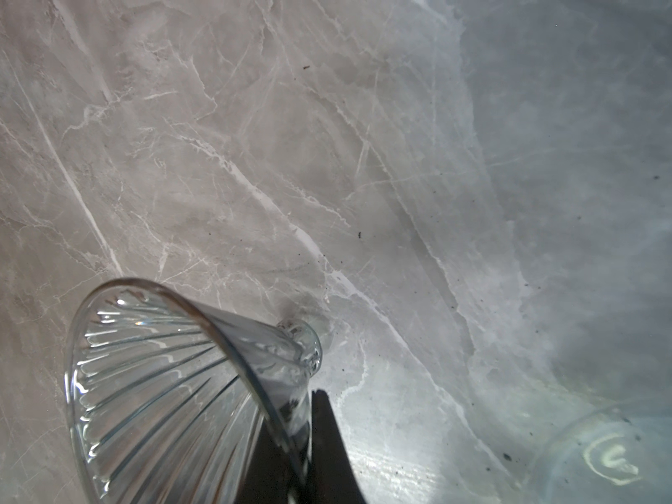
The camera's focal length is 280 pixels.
Operator: 6 cm — is the spot at pixel 636,111 closer than that to the camera?
Robot: No
Operator: Tell me how far into the scene the spot at pixel 335,58 sits, measured from the camera. [centimeters]
Robot: 14.9
Operator: From the camera, how far is the spot at pixel 473,25 in centimeters?
Robot: 13.4
Operator: For this photo, is the spot at pixel 257,301 or the spot at pixel 552,219 closer to the camera?
Robot: spot at pixel 552,219
Operator: Give me the range from the camera to the spot at pixel 309,377. [centimeters]
Robot: 16.2
Operator: Range to the spot at pixel 484,300 in centimeters?
Robot: 14.1
Operator: Between the spot at pixel 309,377 and the spot at pixel 636,111, how far is it in centimeters?
Robot: 18.3
